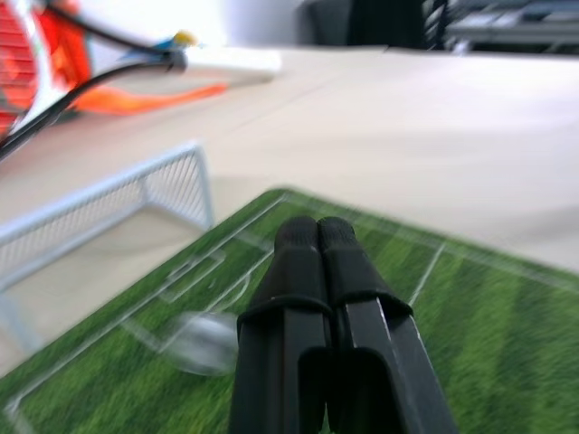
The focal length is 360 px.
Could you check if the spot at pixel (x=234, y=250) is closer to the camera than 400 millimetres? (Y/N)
Y
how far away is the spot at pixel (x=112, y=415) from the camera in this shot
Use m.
It's roughly 0.134 metres from the lens.
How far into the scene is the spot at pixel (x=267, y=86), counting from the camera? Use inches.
The camera is 22.3 inches from the spot at pixel (x=267, y=86).
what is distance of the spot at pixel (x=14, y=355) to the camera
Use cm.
Roughly 16.3 centimetres from the viewpoint.
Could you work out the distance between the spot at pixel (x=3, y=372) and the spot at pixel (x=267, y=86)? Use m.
Best guess: 0.504 metres.
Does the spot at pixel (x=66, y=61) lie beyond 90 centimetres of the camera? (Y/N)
N
